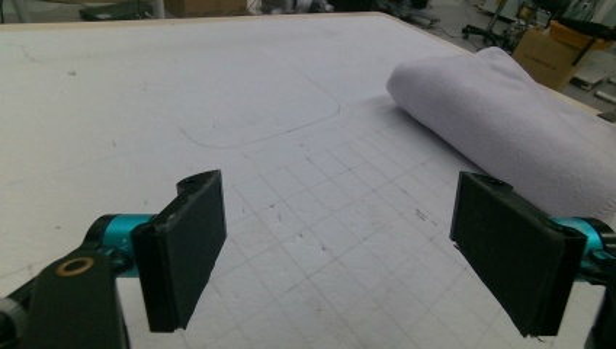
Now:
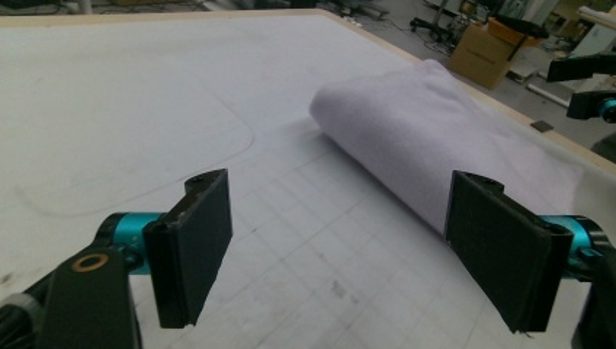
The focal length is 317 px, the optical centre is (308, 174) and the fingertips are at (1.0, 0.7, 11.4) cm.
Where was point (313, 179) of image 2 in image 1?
[392, 139]
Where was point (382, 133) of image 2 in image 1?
[454, 98]
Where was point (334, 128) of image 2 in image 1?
[409, 99]
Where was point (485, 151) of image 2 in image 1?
[551, 119]
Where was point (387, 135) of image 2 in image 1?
[458, 101]
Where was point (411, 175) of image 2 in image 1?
[480, 133]
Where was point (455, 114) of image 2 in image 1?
[519, 91]
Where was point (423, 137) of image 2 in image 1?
[491, 103]
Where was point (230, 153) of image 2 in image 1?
[323, 116]
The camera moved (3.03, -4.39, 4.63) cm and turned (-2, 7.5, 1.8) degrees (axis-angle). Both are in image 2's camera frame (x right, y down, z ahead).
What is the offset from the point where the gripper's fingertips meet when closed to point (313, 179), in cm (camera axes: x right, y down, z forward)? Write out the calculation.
Same point in image 1: (392, 139)
Lens distortion: small
With the camera's turn undone = (392, 139) rotated by (2, -7.5, -1.8) degrees = (348, 127)
Disparity in y = 127 - 179 = -52 px
Pixels from centre = 127 - 174 = -47 px
Depth = (focal length * move down - pixels from centre * move ahead) / disparity = (317 * (-4.39) - (-47) * 4.63) / (-52) = (-1391.63 - (-217.61)) / (-52) = -1174.02 / (-52) = 22.6 cm
Right of the camera = (x - centre x) * depth / focal length = (313 - 308) * 22.6 / 317 = 0.4 cm
Down from the camera = (y - centre y) * depth / focal length = (179 - 174) * 22.6 / 317 = 0.4 cm
From the fingertips = (right, down, depth) - fingertips = (0.4, 0.4, 22.6) - (1.0, 0.7, 11.4) = (-0.6, -0.3, 11.2) cm
Between the fingers? no
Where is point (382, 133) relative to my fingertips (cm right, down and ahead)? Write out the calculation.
Same point in image 1: (454, 98)
Lens distortion: small
With the camera's turn undone = (454, 98) rotated by (2, -7.5, -1.8) degrees = (405, 86)
Disparity in y = 86 - 133 = -47 px
Pixels from centre = 86 - 174 = -88 px
Depth = (focal length * move down - pixels from centre * move ahead) / disparity = (317 * (-4.39) - (-88) * 4.63) / (-47) = (-1391.63 - (-407.44)) / (-47) = -984.19 / (-47) = 20.9 cm
Right of the camera = (x - centre x) * depth / focal length = (382 - 308) * 20.9 / 317 = 4.9 cm
Down from the camera = (y - centre y) * depth / focal length = (133 - 174) * 20.9 / 317 = -2.7 cm
From the fingertips = (right, down, depth) - fingertips = (4.9, -2.7, 20.9) - (1.0, 0.7, 11.4) = (3.9, -3.4, 9.5) cm
Between the fingers? no
